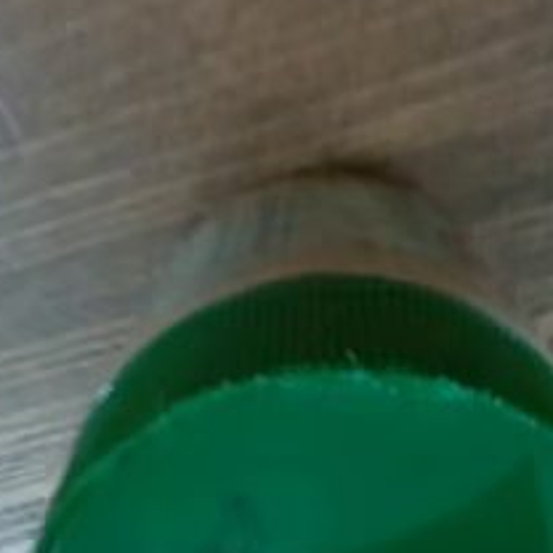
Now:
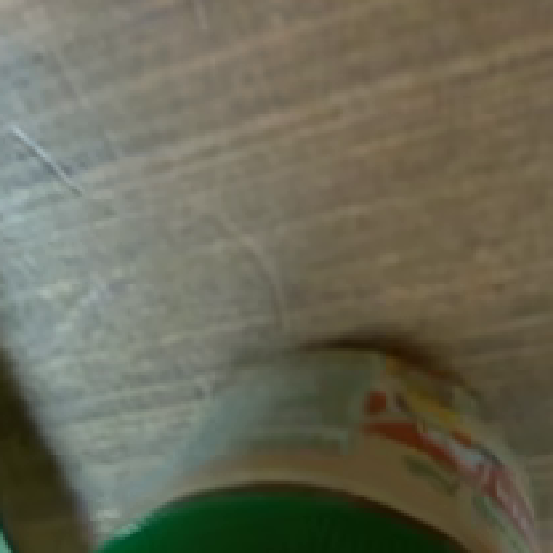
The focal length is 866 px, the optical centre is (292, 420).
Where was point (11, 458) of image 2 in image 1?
out of view
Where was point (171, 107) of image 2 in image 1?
out of view
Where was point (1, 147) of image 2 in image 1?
out of view
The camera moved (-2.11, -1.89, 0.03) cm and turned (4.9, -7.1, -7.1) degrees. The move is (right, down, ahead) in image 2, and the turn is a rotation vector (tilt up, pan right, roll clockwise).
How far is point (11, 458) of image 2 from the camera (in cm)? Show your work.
In image 1: out of view, so can't triangulate
Depth: about 17.7 cm
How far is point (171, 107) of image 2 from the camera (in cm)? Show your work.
In image 1: out of view, so can't triangulate
Depth: about 14.5 cm
